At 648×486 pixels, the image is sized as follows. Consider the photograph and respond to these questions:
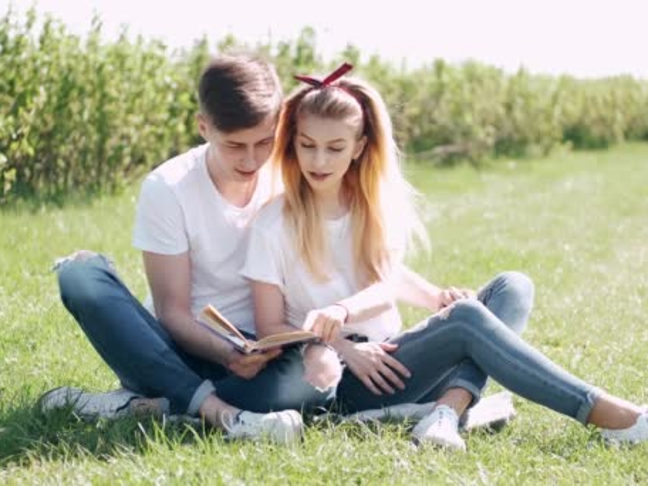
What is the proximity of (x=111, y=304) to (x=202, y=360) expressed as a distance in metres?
0.42

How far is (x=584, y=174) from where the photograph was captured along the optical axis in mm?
15593

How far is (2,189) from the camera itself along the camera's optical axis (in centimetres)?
958

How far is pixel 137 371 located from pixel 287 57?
9368mm

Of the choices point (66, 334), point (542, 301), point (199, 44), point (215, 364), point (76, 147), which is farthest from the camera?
point (199, 44)

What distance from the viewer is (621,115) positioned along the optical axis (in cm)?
2059

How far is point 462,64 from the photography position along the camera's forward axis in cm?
1772

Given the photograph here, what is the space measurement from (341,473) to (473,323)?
29.5 inches

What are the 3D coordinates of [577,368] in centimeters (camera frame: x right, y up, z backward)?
(112, -56, -528)

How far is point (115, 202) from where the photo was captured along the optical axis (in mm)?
10103

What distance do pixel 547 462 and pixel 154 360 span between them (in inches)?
52.9

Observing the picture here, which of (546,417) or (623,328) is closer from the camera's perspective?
(546,417)

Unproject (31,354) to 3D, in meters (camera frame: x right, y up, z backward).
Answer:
(-1.25, -0.48, -5.10)

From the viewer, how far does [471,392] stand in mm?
4074

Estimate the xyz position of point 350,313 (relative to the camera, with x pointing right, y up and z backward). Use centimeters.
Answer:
(9, -24, -400)

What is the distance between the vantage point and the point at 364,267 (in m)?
4.26

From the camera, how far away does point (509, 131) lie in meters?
17.3

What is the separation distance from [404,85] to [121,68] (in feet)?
19.5

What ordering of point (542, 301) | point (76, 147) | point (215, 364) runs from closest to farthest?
point (215, 364) < point (542, 301) < point (76, 147)

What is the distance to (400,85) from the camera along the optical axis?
50.6 feet

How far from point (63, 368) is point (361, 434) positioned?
1512 millimetres

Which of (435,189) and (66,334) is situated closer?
(66,334)

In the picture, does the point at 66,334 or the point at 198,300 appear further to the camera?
the point at 66,334
